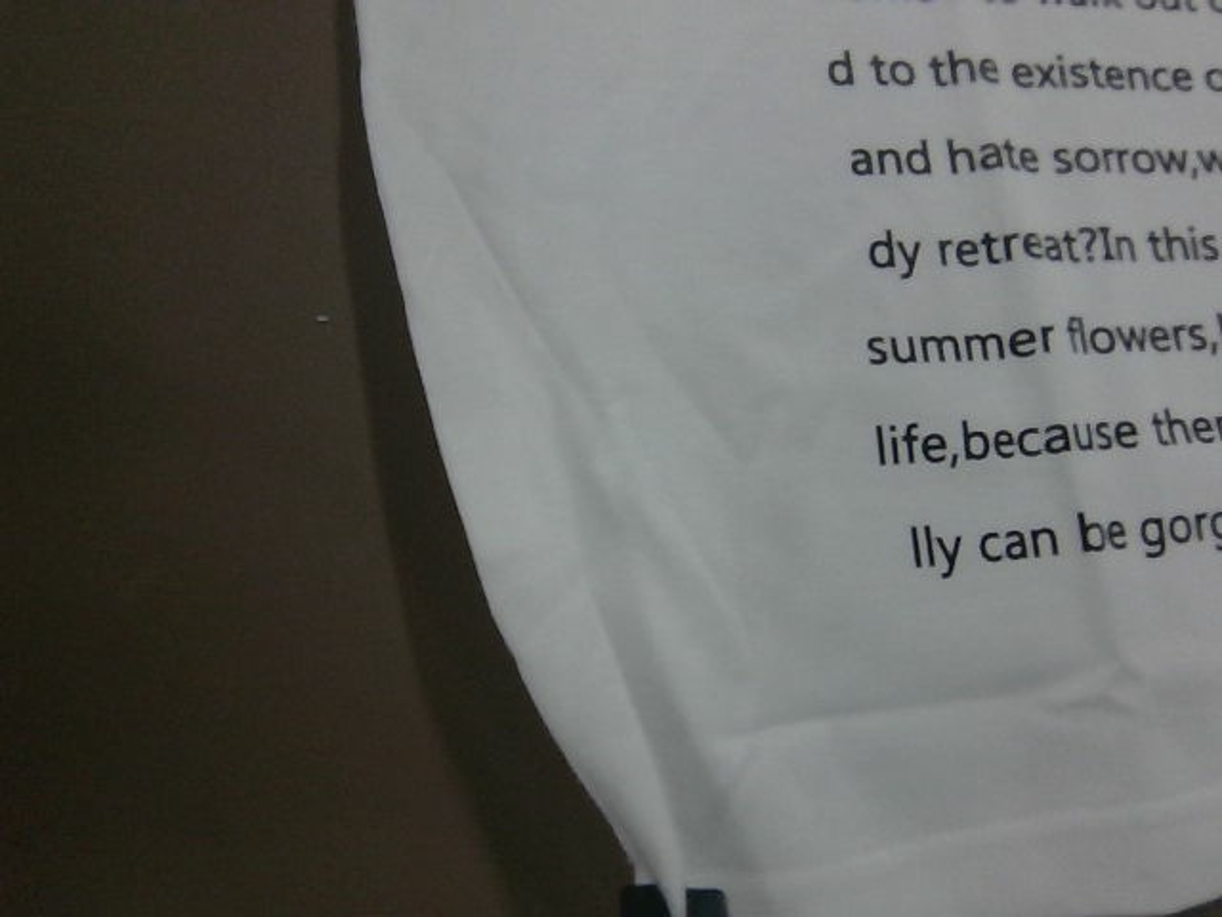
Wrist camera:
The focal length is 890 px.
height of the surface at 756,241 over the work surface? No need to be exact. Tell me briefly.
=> It's 0 centimetres up.
